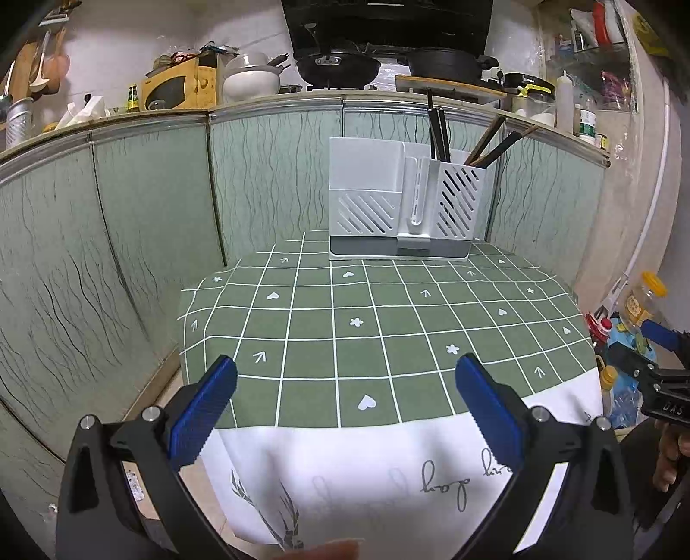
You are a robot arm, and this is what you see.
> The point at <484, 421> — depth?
7.8 cm
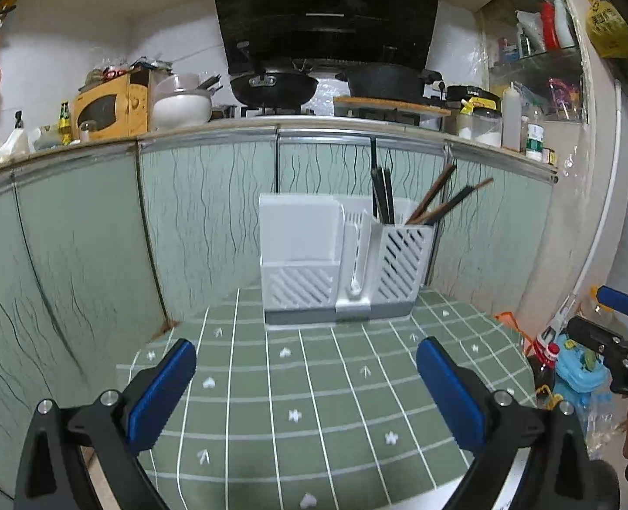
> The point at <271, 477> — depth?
18.3 cm
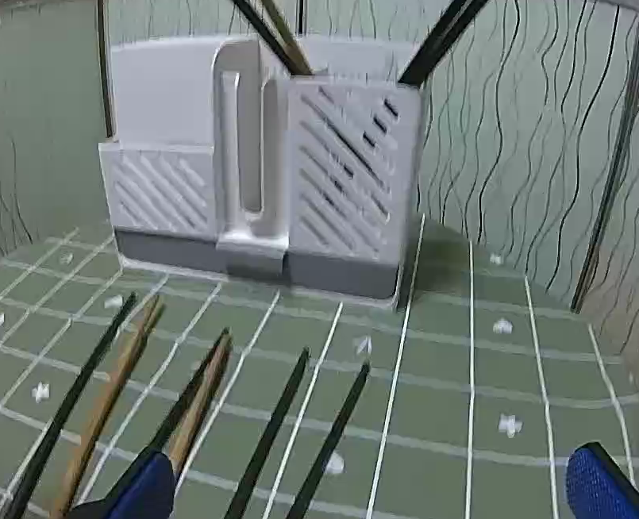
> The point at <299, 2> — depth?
63.4 cm
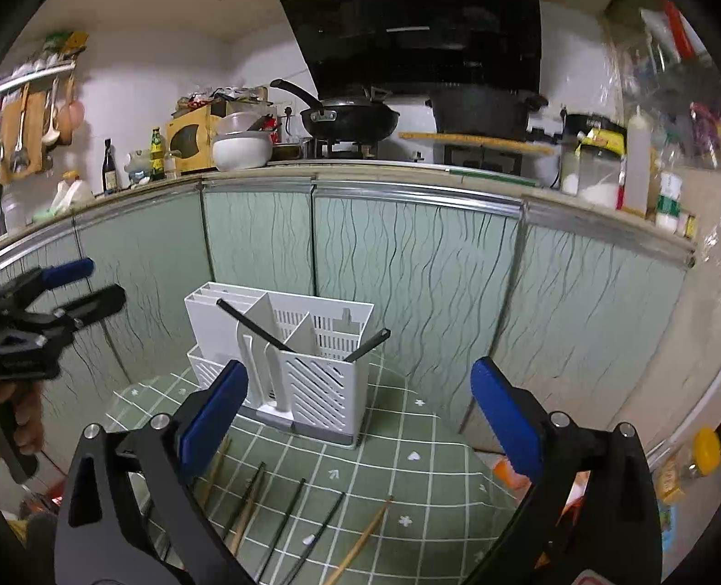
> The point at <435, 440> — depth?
35.3 cm
